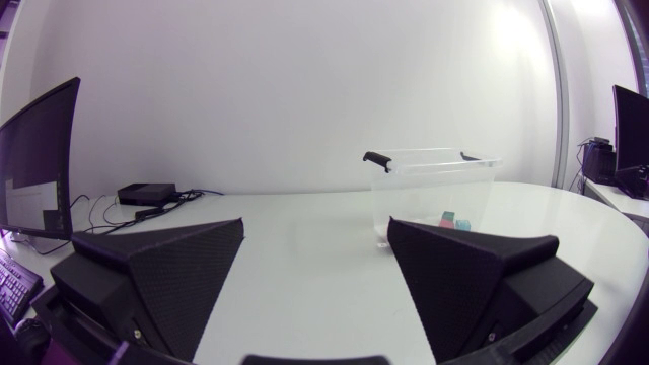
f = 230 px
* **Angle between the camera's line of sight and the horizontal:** 16°
